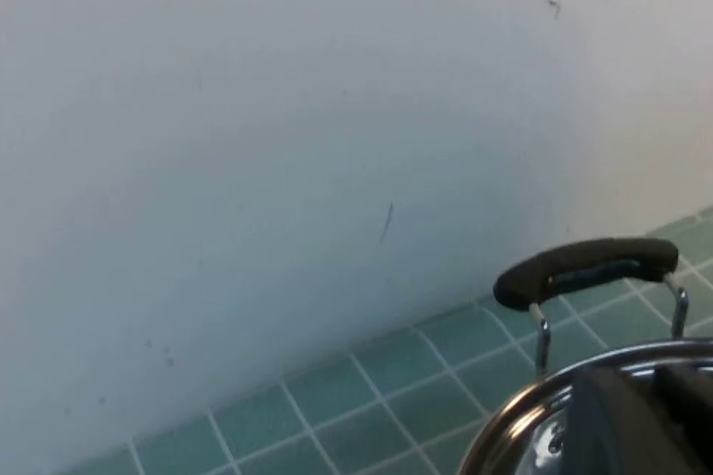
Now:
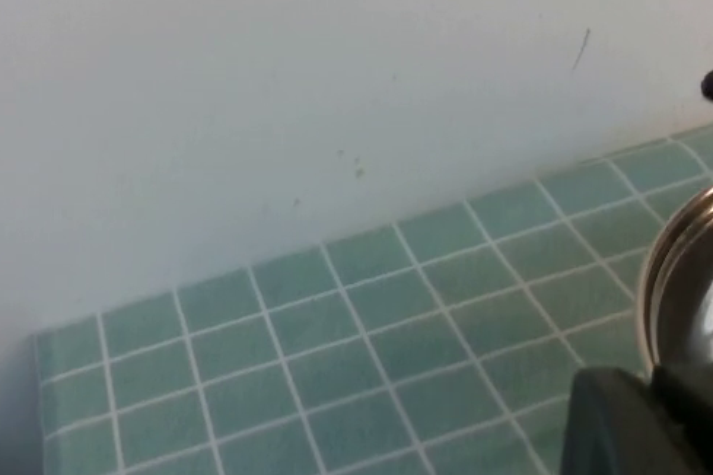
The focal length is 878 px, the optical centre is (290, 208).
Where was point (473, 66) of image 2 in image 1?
[278, 252]
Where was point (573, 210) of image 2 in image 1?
[389, 389]
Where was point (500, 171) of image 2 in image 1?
[315, 350]
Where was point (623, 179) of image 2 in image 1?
[434, 352]
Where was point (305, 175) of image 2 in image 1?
[107, 375]
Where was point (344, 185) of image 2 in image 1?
[151, 381]
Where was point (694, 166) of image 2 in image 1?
[500, 336]
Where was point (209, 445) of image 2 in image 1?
out of view
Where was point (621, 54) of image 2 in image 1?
[422, 232]
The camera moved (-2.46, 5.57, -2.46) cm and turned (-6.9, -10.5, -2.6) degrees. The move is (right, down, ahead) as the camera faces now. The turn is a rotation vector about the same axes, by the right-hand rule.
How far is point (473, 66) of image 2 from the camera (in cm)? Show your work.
In image 1: (278, 252)
Lens distortion: small
With the camera's turn undone = (278, 252) rotated by (6.9, 10.5, 2.6) degrees = (441, 149)
Disparity in y = 149 - 66 = 83 px
Pixels from centre = 149 - 208 = -59 px
Depth = (focal length · move down - pixels from centre · move ahead) / disparity = (878 · 5.57 - (-59) · (-2.46)) / 83 = (4890.46 - 145.14) / 83 = 4745.32 / 83 = 57.2 cm
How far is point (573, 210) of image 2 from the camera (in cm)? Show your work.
In image 1: (389, 389)
Lens distortion: small
With the camera's turn undone = (389, 389) rotated by (6.9, 10.5, 2.6) degrees = (548, 293)
Disparity in y = 293 - 210 = 83 px
Pixels from centre = 293 - 208 = 85 px
Depth = (focal length · move down - pixels from centre · move ahead) / disparity = (878 · 5.57 - 85 · (-2.46)) / 83 = (4890.46 - (-209.1)) / 83 = 5099.56 / 83 = 61.4 cm
